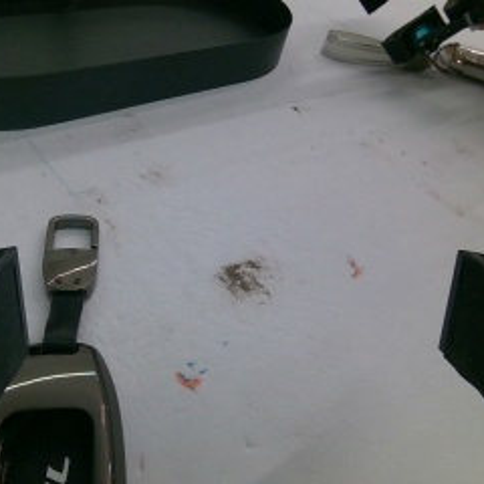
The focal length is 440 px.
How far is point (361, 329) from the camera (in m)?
0.183
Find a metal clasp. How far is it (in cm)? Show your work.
Location: (69, 267)
Edges: (45, 253), (96, 256)
Size in pixels = √((96 - 45)² + (256 - 253)²) = 51 px
True size ≈ 2.0 cm
Depth = focal length × true size / size in pixels = 440 × 2.0 / 51 = 17.3 cm
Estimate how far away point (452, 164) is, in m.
0.285
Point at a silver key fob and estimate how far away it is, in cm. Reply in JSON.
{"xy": [470, 63], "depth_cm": 37.8}
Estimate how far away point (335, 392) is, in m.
0.161
